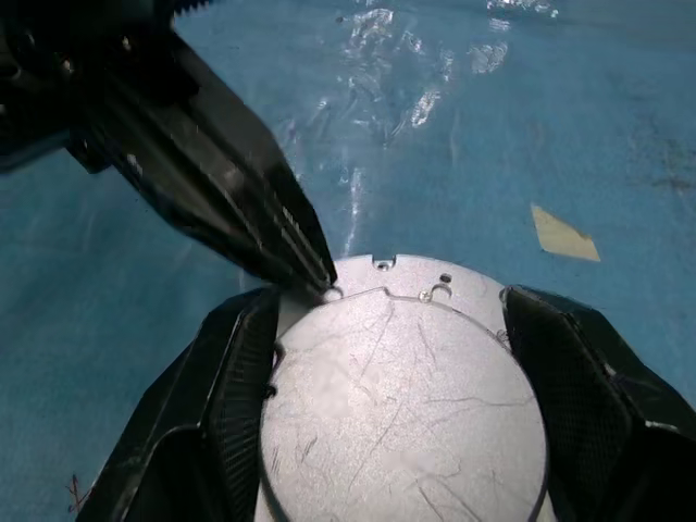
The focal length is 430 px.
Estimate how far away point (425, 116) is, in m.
0.198
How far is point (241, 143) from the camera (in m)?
0.092
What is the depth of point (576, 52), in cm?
25.3
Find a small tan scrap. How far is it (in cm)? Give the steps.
Location: (566, 237)
Edge pixels: (535, 224), (598, 260)
Span in pixels = sqrt((598 - 535)^2 + (260 - 224)^2) = 73 px
Real span: about 2.5 cm
Depth = focal length * real span / span in pixels = 430 * 2.5 / 73 = 14.7 cm
